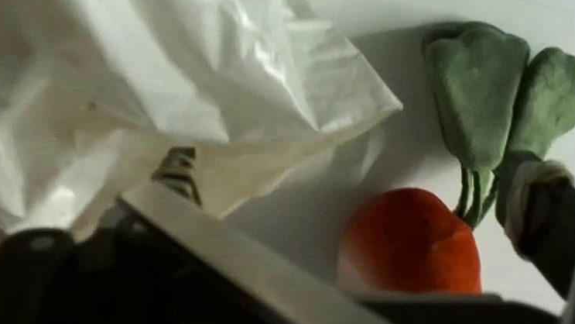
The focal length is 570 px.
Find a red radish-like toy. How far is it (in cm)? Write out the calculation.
Pixel: (409, 242)
Endpoints: (342, 240), (474, 240)
Apparent size = 474 − 342 = 132 px
Actual size ≈ 7.0 cm
Depth = focal length × actual size ÷ apparent size = 570 × 7.0 ÷ 132 = 30.2 cm
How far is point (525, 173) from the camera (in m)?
0.153
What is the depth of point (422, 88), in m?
0.332
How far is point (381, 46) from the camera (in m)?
0.327
